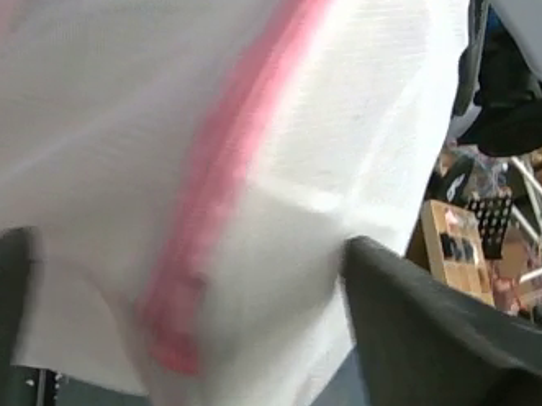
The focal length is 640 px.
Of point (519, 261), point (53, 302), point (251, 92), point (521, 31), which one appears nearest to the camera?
point (251, 92)

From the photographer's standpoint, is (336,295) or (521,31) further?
(521,31)

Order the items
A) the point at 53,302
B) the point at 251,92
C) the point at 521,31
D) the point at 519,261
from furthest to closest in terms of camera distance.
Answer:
1. the point at 519,261
2. the point at 521,31
3. the point at 53,302
4. the point at 251,92

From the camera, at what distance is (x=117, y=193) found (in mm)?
129

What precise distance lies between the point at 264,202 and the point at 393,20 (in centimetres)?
5.0

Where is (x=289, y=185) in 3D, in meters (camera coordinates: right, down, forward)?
(0.003, -0.004, 0.128)

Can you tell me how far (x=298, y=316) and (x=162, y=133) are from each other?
0.051 meters

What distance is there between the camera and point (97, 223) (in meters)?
0.132

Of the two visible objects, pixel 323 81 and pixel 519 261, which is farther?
pixel 519 261

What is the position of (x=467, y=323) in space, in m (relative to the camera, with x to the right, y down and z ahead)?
(0.028, 0.017, 0.097)

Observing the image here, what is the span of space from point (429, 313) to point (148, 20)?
0.085 m

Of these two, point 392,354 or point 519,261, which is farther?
point 519,261

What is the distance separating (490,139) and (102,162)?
0.450 meters

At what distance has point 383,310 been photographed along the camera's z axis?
12.3 cm

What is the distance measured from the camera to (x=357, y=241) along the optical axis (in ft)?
0.474

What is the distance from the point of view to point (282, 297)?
137mm

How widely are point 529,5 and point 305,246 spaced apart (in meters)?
0.351

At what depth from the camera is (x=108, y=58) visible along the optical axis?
0.139 m

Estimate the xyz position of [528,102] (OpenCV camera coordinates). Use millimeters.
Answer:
(192, -77, 502)

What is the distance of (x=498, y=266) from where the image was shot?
3047mm

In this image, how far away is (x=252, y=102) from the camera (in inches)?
4.66

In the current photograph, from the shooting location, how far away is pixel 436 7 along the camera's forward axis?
149 millimetres

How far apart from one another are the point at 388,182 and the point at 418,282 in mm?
45
